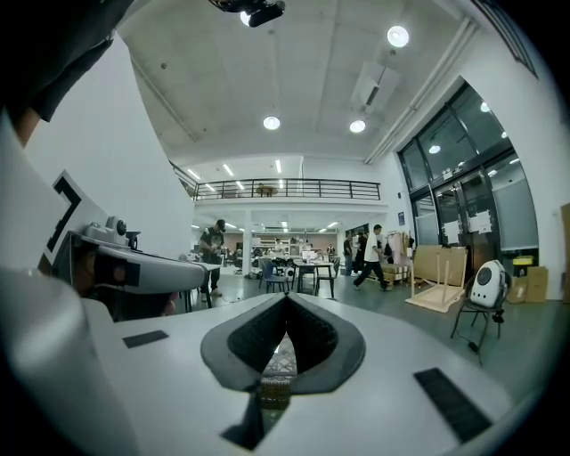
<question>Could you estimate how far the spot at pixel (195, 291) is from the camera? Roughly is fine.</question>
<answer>It's 2.4 meters away.</answer>
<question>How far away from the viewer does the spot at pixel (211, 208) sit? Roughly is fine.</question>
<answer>It's roughly 4.6 meters from the lens.</answer>
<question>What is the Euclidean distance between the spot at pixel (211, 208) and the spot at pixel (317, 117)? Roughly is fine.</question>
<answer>Best guess: 5.3 meters.</answer>
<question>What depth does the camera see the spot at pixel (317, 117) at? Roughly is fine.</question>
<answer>4.2 meters, roughly.</answer>
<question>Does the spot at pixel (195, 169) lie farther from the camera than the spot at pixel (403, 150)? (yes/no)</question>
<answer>yes</answer>
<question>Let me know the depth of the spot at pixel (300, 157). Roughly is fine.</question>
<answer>6.1 meters.</answer>
